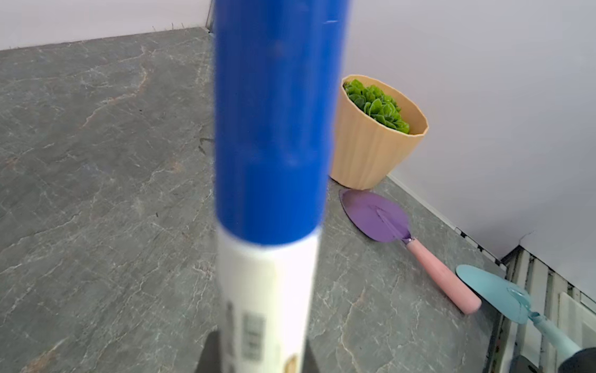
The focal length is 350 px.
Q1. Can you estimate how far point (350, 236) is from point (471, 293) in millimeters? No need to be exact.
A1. 151

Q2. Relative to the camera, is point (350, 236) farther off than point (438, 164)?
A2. No.

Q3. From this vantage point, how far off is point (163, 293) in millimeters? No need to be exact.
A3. 335

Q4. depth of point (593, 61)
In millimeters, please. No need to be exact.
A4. 508

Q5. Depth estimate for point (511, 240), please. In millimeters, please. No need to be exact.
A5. 651

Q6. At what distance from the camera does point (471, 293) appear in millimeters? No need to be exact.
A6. 481

